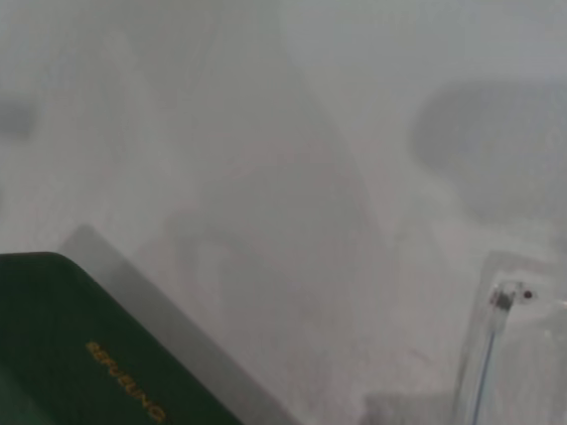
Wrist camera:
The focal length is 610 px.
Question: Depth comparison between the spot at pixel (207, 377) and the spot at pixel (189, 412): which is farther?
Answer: The spot at pixel (207, 377)

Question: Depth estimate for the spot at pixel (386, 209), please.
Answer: 23.2cm

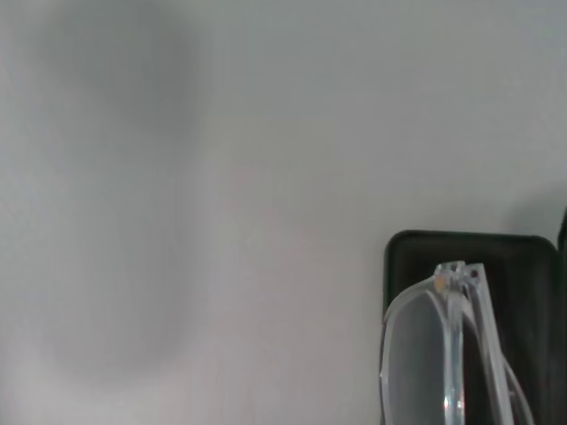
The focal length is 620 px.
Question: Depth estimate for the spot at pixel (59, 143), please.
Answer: 27.5cm

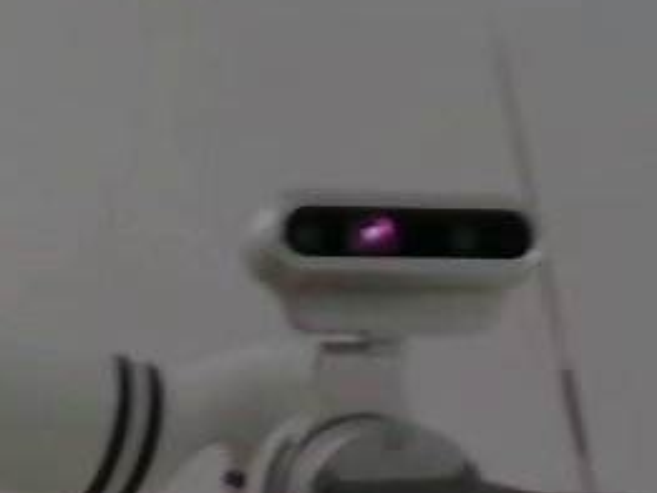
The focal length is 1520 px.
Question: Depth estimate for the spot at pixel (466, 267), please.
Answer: 51.1cm

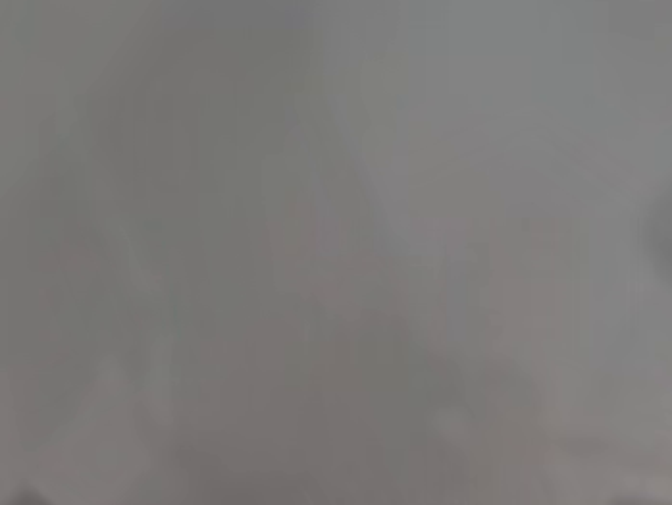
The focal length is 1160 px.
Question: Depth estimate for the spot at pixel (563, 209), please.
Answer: 31.3cm

